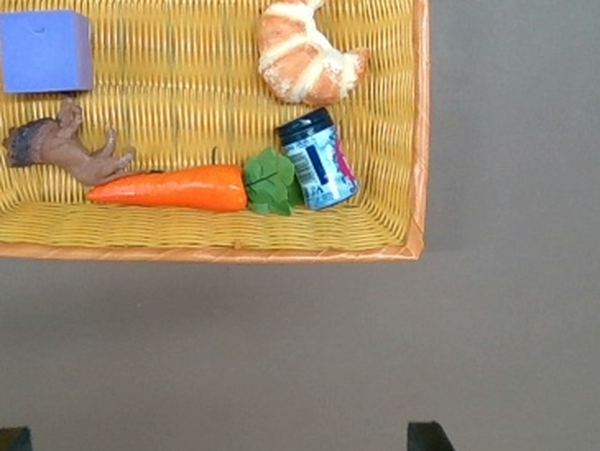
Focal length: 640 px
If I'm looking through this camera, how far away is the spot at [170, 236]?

About 531mm

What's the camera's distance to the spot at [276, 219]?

About 550mm

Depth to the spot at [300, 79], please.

About 510mm

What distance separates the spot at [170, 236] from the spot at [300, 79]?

About 168mm

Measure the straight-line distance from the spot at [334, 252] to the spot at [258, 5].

About 220mm

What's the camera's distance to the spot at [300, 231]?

About 542mm

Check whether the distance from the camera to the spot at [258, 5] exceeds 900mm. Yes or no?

No

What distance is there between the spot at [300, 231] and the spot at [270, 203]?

About 35mm

